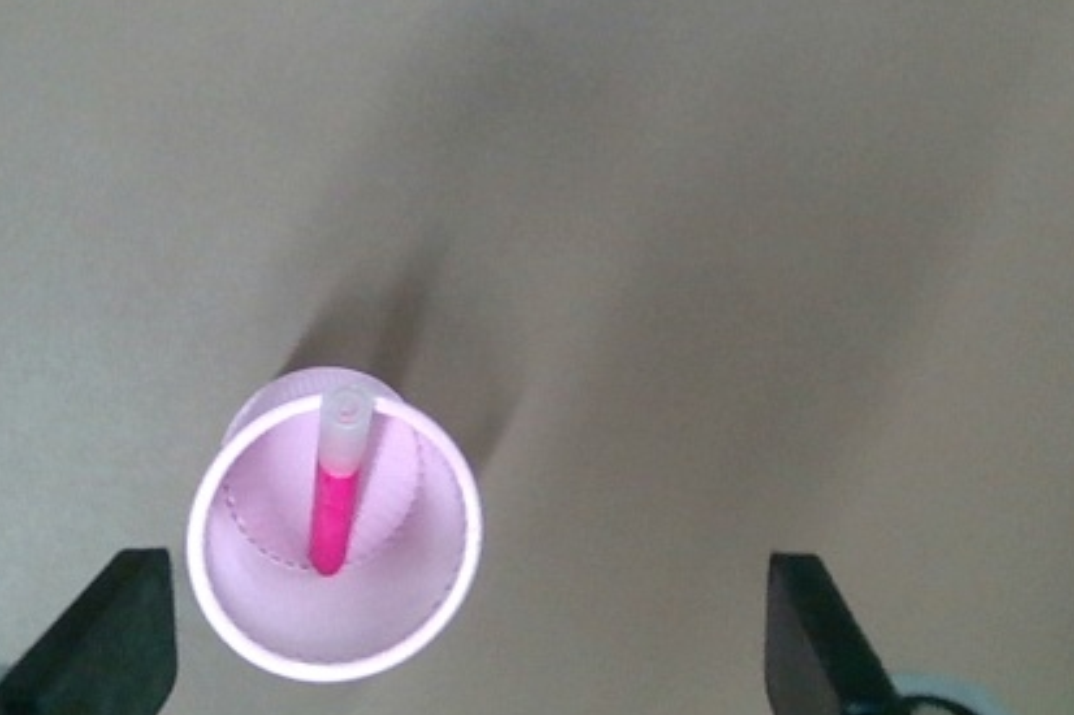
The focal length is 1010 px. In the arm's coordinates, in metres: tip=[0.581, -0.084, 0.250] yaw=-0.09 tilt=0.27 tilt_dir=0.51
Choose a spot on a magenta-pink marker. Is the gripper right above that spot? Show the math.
Magenta-pink marker: at (334, 497)
Where the gripper would land: (377, 422)
Error right in the picture ≈ -0.019 m
Error up in the picture ≈ -0.017 m
Picture right, in the arm's axes = (cos(yaw), sin(yaw)) = (cos(-0.09), sin(-0.09)) = (0.996, -0.090)
Picture up, in the arm's axes = (-sin(yaw), cos(yaw)) = (0.090, 0.996)
Move = error right · picture right + error up · picture up = -0.019 · (0.996, -0.090) + (-0.017) · (0.090, 0.996) = (-0.020, -0.015) m
New position = tip + move = (0.581, -0.084) + (-0.020, -0.015) = (0.561, -0.099) m
Distance to move = √((-0.020)² + (-0.015)²) = 0.025 m
Lined up (within 0.02 m)? 0.025 ≥ 0.02, so no
